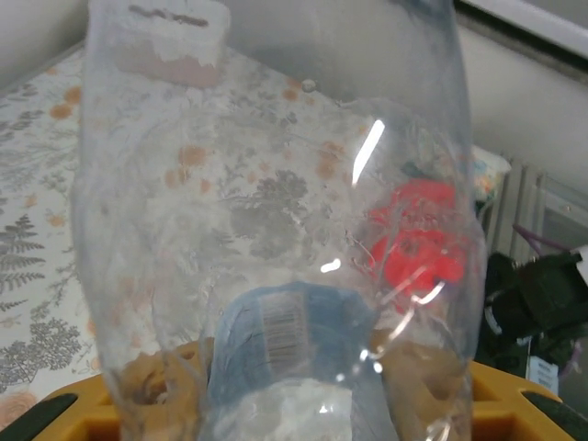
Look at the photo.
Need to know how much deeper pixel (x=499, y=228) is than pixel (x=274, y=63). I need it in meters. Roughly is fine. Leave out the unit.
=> 0.17
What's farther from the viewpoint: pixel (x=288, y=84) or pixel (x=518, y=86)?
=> pixel (x=518, y=86)
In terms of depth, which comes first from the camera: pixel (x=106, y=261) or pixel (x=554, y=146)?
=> pixel (x=106, y=261)
